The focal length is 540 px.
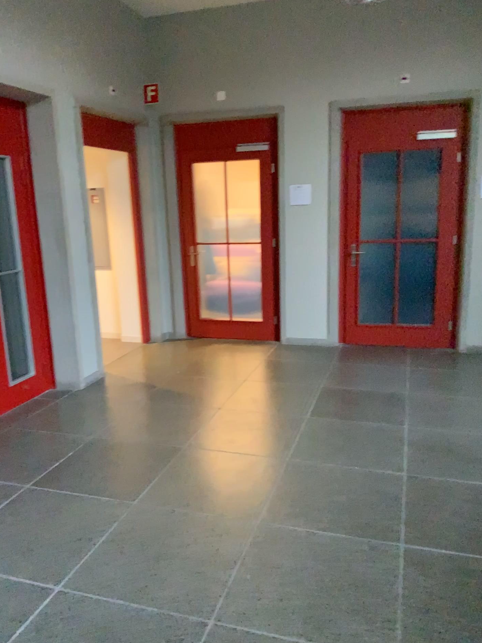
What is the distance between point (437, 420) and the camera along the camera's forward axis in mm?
3810

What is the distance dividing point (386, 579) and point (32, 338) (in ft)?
11.2

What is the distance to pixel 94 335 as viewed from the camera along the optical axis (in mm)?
4872

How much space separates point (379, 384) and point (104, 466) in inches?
93.6

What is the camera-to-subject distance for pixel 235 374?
492 centimetres

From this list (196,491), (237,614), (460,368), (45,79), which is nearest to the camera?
(237,614)

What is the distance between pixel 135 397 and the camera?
4.42 metres

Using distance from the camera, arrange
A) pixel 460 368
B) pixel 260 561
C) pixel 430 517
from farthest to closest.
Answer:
pixel 460 368
pixel 430 517
pixel 260 561

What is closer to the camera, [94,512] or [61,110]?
[94,512]

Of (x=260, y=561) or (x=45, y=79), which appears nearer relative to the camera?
(x=260, y=561)

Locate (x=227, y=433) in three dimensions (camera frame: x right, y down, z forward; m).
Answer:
(-0.09, 0.76, 3.72)

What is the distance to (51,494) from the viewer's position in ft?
9.87

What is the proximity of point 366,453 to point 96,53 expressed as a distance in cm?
401

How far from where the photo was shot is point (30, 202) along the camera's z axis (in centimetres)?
433

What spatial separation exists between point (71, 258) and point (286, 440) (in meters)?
2.35

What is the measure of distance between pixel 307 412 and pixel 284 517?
53.7 inches

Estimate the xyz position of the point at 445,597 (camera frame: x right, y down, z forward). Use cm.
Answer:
(81, 109, 217)

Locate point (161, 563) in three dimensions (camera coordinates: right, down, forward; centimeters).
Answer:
(-35, 107, 241)

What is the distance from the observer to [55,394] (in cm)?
457

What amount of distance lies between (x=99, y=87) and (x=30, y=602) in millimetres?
4208

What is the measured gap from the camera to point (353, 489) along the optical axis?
2.97m

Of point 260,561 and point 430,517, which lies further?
point 430,517

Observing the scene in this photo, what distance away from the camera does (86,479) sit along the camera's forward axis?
316 cm
